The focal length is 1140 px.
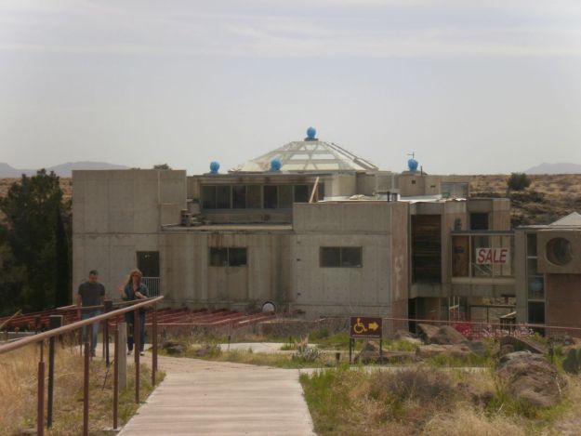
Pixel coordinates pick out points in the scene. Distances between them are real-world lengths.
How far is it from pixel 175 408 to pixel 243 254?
3321cm

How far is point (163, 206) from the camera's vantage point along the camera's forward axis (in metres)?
47.8

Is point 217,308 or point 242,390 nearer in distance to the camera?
point 242,390

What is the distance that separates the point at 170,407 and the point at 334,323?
27.2 meters

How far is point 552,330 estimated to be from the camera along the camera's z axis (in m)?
37.3

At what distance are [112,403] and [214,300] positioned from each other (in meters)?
33.2

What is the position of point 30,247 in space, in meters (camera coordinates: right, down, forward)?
(-13.75, 1.57, 60.31)

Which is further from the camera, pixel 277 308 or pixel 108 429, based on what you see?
pixel 277 308

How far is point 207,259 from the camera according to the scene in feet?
154

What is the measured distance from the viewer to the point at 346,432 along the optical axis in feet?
39.9

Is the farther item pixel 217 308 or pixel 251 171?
pixel 251 171

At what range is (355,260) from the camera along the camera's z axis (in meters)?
45.3

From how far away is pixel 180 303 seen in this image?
47.1 m

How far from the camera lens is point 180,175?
4934 centimetres

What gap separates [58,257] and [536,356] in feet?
132

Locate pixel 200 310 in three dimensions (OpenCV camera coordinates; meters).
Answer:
(-3.67, 3.74, 46.44)

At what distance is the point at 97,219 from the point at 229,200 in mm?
7599

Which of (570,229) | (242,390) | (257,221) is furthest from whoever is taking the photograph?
(257,221)

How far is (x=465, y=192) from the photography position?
65312 millimetres

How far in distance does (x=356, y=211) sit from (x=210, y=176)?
426 inches

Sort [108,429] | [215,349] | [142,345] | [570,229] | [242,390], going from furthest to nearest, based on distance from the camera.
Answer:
[570,229] > [215,349] > [142,345] > [242,390] > [108,429]

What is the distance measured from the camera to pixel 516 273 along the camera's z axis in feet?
145

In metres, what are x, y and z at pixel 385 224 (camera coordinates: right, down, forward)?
(3.72, 0.26, 44.84)
